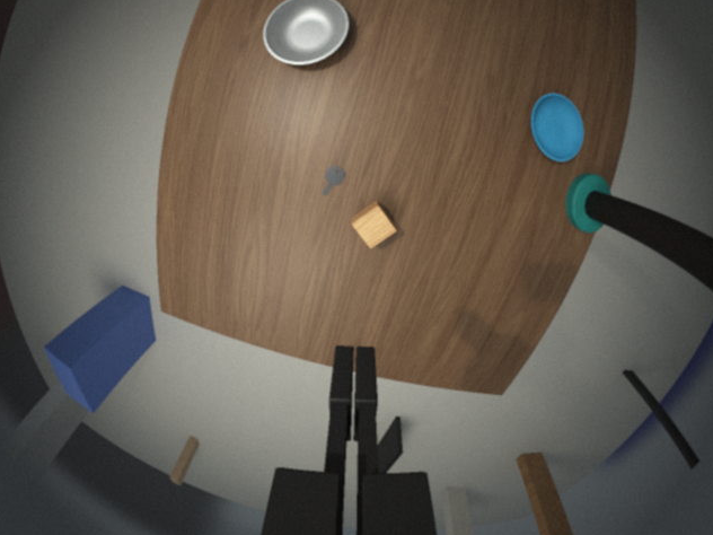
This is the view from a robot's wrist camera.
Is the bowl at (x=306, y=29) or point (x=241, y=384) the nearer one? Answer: bowl at (x=306, y=29)
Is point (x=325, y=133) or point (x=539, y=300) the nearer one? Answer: point (x=325, y=133)
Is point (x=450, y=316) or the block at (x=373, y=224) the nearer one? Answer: block at (x=373, y=224)
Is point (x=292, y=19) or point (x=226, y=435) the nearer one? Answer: point (x=292, y=19)
